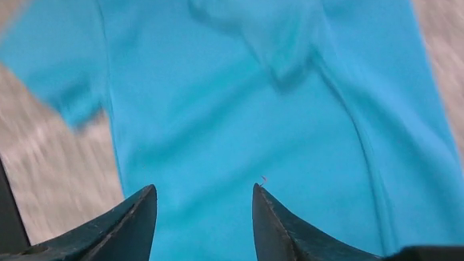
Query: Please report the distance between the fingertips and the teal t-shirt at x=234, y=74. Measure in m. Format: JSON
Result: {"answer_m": 0.202}
